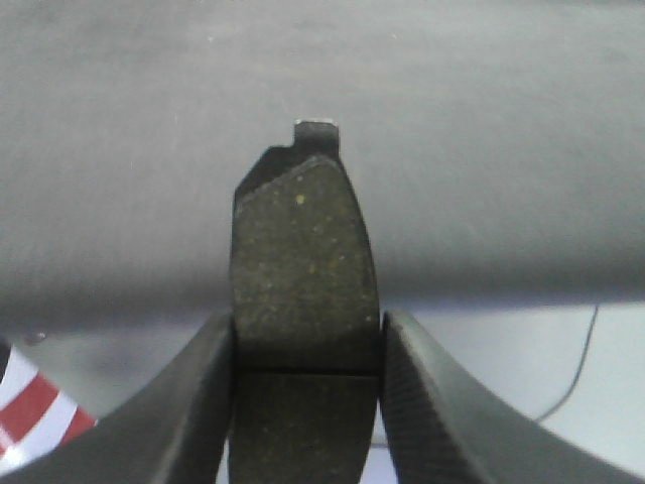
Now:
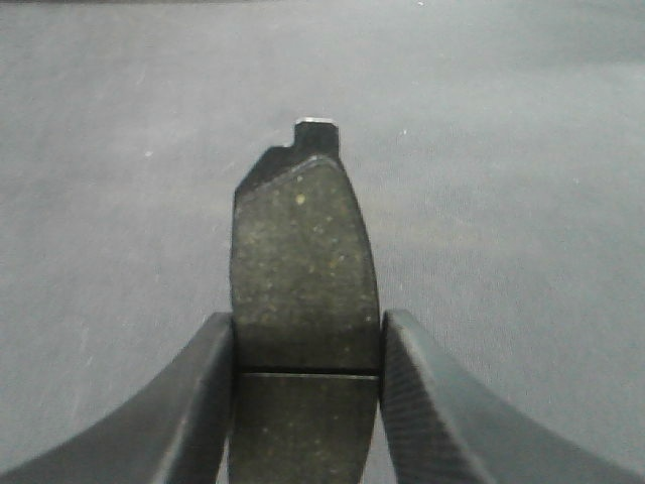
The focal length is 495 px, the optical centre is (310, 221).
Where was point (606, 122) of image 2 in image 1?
[546, 37]
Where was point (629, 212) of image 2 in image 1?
[541, 83]
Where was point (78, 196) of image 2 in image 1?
[166, 58]
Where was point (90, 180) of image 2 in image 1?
[173, 51]
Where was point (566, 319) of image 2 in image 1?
[477, 128]
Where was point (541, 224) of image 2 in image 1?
[477, 86]
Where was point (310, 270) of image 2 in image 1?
moved
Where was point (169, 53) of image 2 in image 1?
out of view
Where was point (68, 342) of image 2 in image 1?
[167, 121]
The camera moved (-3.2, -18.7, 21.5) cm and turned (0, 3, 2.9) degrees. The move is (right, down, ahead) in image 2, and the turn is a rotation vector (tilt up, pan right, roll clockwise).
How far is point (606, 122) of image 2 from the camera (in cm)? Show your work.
Match in image 1: (546, 37)
Lens distortion: small
With the camera's turn undone = (546, 37) rotated by (0, -3, -2.9) degrees = (506, 30)
Disparity in x = 506 − 606 = -100 px
Pixels from centre = 506 − 310 = 196 px
Depth = (focal length × move right − pixels from centre × move ahead) ÷ disparity = (495 × (-3.2) − 196 × 21.5) ÷ (-100) = (-1584 − 4214) ÷ (-100) = -5798 ÷ (-100) = 58.0 cm
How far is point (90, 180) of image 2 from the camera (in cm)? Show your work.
Match in image 1: (173, 51)
Lens distortion: small
With the camera's turn undone = (173, 51) rotated by (0, -3, -2.9) degrees = (136, 56)
Disparity in y = 56 − 180 = -124 px
Pixels from centre = 56 − 221 = -165 px
Depth = (focal length × move down − pixels from centre × move ahead) ÷ disparity = (495 × (-18.7) − (-165) × 21.5) ÷ (-124) = (-9256.5 − (-3547.5)) ÷ (-124) = -5709 ÷ (-124) = 46.0 cm
